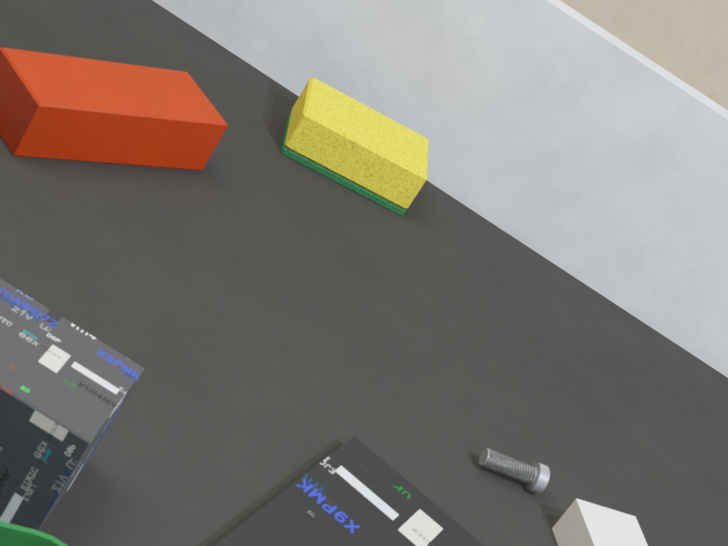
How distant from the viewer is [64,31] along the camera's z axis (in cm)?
119.7

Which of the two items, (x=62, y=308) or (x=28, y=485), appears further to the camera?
(x=62, y=308)

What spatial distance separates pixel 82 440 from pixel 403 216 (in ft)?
1.76

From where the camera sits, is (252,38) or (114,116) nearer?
(114,116)

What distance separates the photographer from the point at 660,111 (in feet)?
4.19

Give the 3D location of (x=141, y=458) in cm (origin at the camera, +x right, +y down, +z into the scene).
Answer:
(-11.7, 9.7, 86.6)

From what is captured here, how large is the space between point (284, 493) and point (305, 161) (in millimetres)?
394

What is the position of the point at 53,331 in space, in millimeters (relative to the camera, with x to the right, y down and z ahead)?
(-150, 28, 796)

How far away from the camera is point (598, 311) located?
1293mm

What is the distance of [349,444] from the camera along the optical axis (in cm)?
95.1

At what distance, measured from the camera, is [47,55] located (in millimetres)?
1064

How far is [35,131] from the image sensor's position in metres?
1.02

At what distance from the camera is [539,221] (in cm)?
133.7

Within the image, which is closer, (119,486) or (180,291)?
(119,486)

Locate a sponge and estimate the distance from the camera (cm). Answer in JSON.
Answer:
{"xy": [356, 146], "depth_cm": 121.5}

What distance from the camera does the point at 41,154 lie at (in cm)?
104.2

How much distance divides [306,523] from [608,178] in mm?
531

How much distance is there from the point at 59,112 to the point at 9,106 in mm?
34
